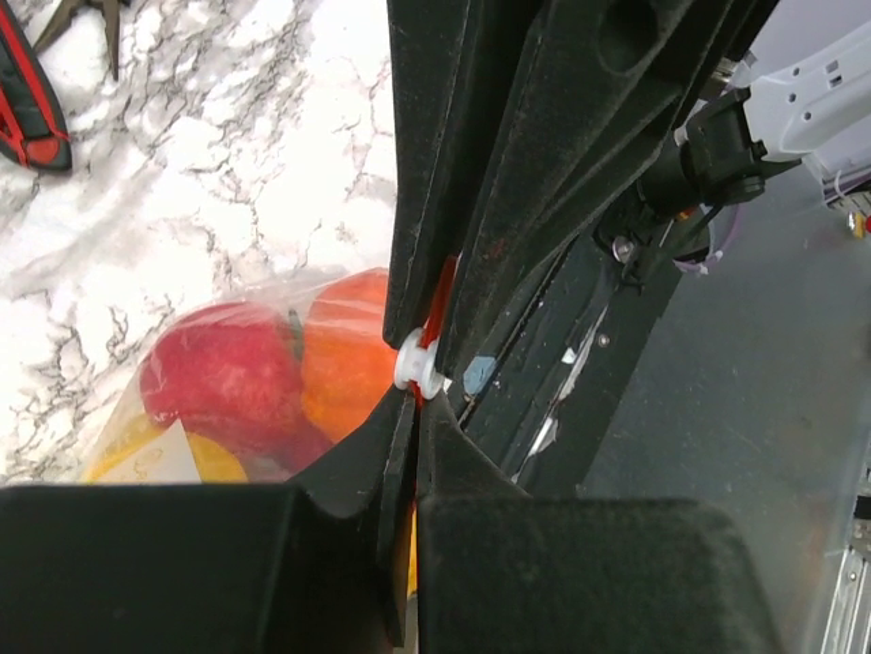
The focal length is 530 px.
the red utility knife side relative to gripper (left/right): Left.
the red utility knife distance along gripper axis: 8 in.
